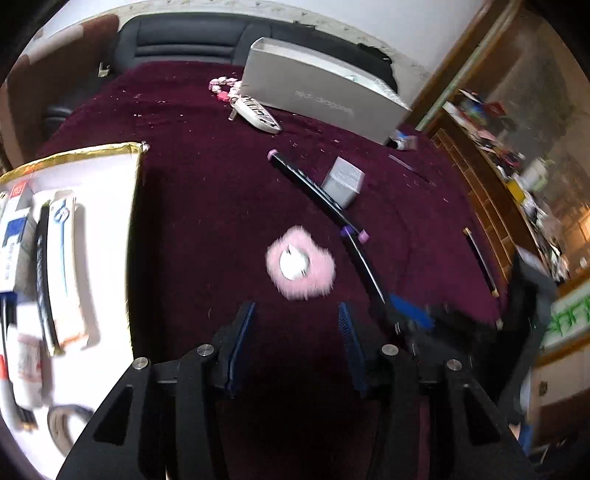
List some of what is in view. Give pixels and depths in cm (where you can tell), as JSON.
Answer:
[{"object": "pink fluffy ball", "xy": [301, 262], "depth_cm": 17.6}, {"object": "gold-rimmed box", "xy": [74, 157]}]

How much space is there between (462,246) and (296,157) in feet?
1.110

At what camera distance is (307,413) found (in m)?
0.142

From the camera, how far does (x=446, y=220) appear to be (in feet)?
1.171

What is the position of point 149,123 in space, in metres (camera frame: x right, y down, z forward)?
(-0.200, -0.172, 0.225)

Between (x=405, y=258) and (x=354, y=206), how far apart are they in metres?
0.092

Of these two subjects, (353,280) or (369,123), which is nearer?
(353,280)

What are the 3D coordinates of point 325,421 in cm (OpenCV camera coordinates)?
(2.3, 13.8, 14.2)

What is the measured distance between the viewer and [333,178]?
22.7 cm

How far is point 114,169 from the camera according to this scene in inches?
6.31

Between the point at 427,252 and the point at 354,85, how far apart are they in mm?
282

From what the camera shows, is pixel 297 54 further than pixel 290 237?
Yes

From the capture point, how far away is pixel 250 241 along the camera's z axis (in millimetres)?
199

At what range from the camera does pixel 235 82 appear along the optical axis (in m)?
0.325

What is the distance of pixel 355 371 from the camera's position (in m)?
0.071

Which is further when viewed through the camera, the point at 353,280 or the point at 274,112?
the point at 274,112

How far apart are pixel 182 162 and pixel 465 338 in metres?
0.333

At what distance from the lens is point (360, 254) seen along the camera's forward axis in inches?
8.66
